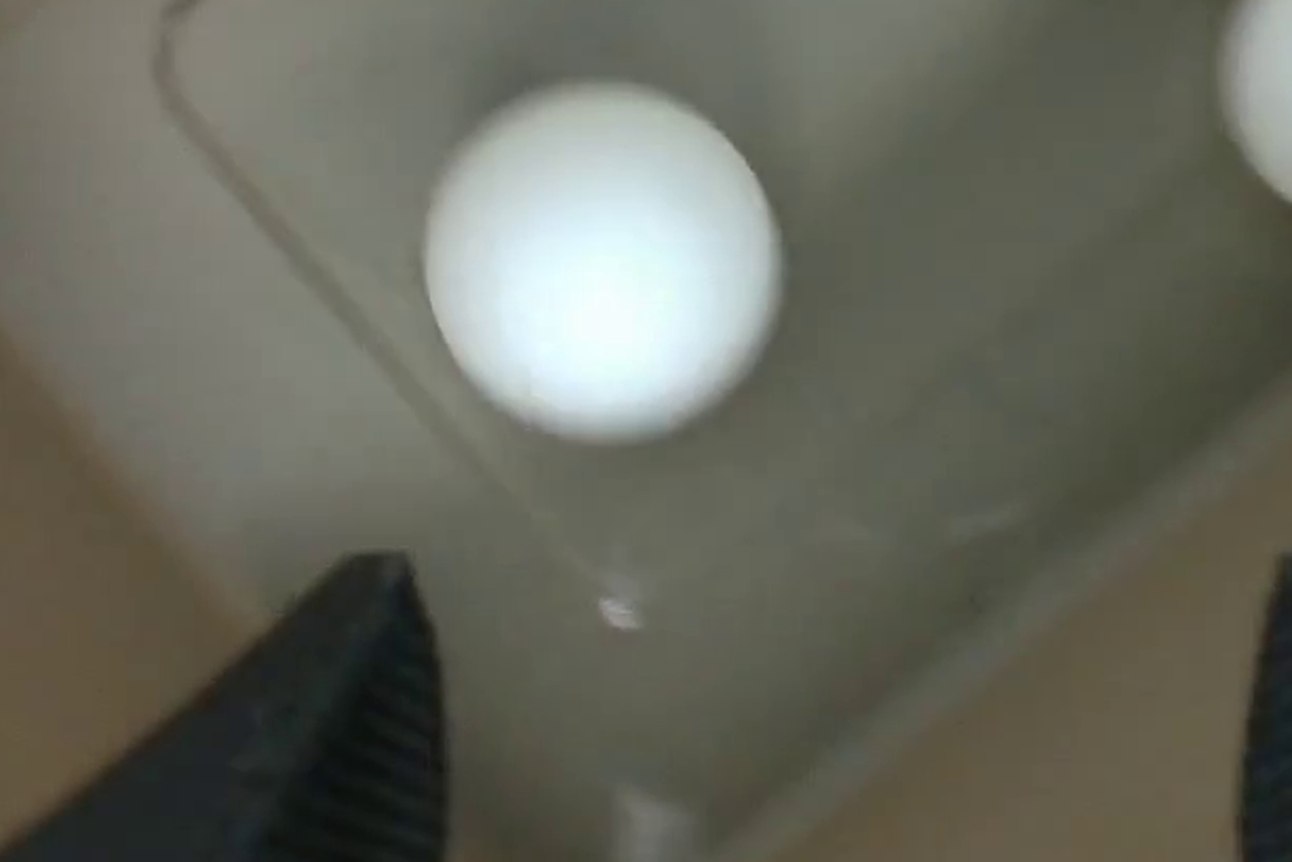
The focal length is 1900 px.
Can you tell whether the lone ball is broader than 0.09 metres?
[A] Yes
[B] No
B

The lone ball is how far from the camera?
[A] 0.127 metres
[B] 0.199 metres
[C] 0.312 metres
B

